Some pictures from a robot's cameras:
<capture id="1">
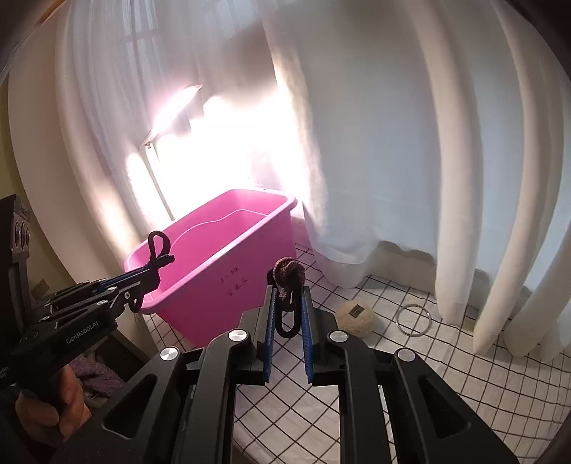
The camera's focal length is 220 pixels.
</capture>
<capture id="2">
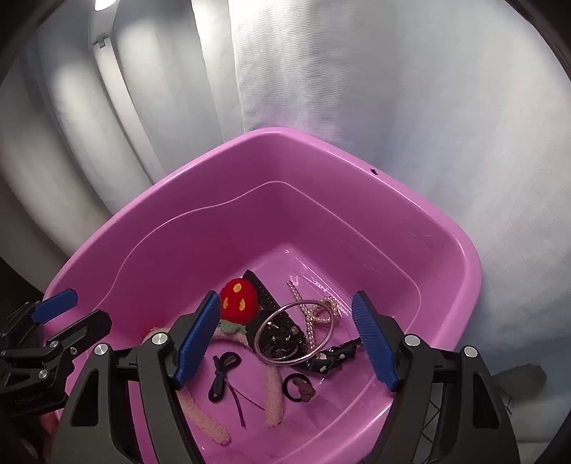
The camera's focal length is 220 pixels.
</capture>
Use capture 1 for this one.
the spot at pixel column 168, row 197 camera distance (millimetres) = 626
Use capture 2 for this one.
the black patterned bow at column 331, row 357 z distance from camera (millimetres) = 220
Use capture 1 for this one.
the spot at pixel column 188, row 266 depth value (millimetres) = 534
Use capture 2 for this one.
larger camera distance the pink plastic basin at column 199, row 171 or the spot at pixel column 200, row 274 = spot at pixel column 200, row 274
